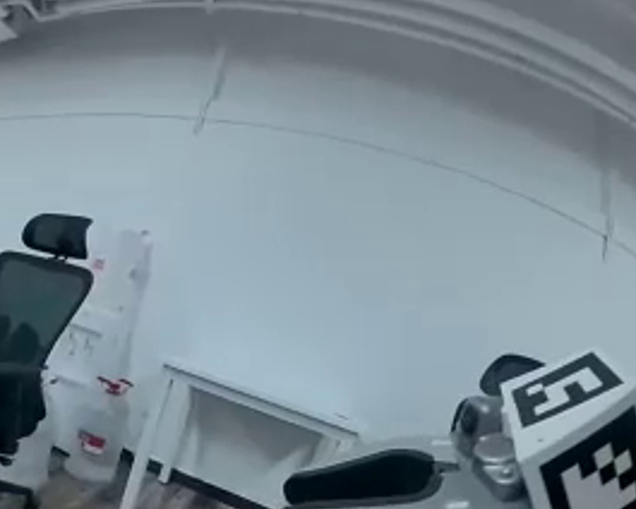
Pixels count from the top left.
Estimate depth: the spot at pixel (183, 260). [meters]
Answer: Around 1.97 m.
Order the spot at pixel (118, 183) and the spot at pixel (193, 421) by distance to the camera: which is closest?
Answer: The spot at pixel (193, 421).
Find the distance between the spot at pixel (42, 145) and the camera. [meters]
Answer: Around 2.16 m.
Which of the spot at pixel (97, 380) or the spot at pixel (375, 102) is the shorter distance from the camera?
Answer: The spot at pixel (97, 380).
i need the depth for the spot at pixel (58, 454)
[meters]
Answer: Around 1.34 m.
